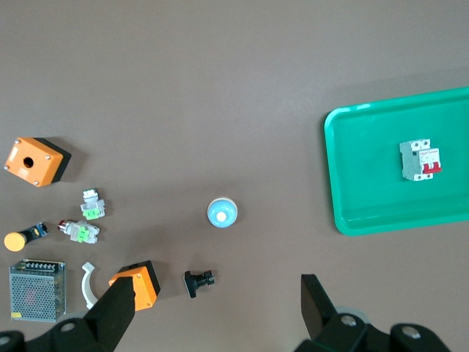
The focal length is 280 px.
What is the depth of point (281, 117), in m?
0.582
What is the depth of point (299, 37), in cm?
55.7
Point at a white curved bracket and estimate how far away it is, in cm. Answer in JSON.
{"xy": [89, 268], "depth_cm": 63.5}
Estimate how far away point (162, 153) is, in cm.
59.9
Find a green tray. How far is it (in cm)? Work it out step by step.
Pixel: (375, 201)
Endpoints: (394, 99), (411, 227)
Span in the image = √((411 - 394)² + (227 - 99)²) = 129 px
True span ≈ 26.6 cm
Distance = focal length × true span / span in the image = 280 × 26.6 / 129 = 57.7 cm
